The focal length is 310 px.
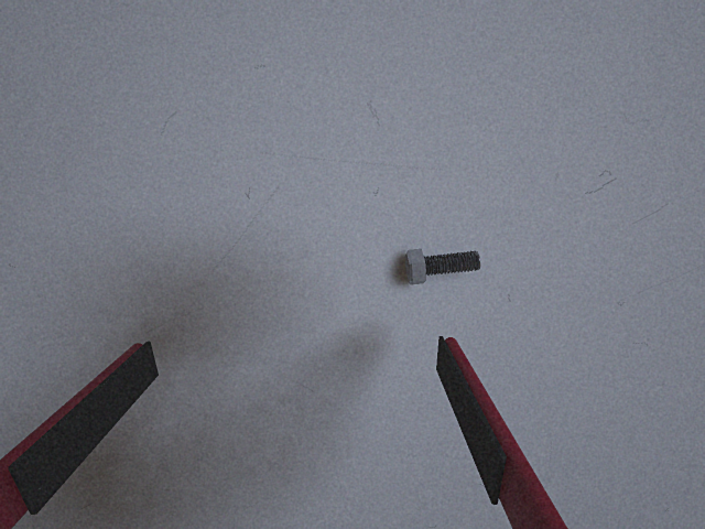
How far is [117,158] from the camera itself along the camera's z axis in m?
0.117

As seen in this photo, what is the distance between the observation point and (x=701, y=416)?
150mm

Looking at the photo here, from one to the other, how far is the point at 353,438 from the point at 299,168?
12.9cm

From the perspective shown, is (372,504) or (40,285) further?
(372,504)

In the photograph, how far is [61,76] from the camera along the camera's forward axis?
10.9 cm

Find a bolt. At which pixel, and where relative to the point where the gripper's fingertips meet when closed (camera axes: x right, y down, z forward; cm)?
[438,265], offset (4.9, -2.7, 2.3)

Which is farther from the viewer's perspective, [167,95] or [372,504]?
[372,504]

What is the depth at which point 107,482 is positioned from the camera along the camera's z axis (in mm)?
165

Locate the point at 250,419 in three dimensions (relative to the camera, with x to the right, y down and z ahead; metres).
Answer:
(-0.049, 0.075, 0.152)

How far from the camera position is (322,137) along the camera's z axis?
0.114 m

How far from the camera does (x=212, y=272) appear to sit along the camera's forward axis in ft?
0.427

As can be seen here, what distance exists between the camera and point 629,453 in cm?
15.7

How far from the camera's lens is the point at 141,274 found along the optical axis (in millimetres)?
131

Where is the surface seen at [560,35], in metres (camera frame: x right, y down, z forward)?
(0.069, -0.076, 0.104)

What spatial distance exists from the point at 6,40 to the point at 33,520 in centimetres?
23.6

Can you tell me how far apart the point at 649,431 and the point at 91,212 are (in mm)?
268

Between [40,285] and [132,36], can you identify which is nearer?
[132,36]
